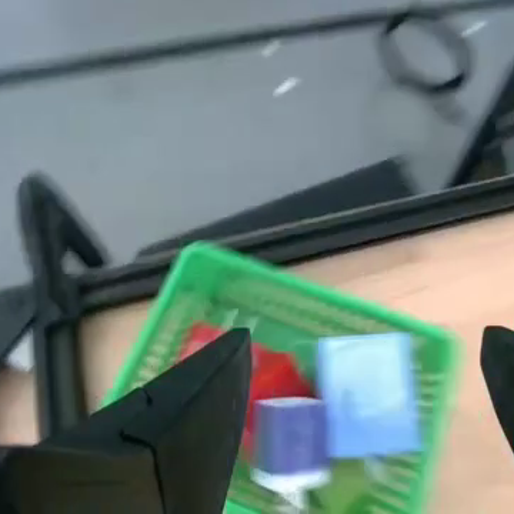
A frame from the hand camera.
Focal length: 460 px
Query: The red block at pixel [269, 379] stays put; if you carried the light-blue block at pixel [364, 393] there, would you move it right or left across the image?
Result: left
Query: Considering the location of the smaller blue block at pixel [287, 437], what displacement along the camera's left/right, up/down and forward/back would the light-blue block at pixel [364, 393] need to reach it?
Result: left by 3.4 cm; down by 1.4 cm; back by 1.8 cm
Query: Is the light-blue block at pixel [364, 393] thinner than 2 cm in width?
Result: no
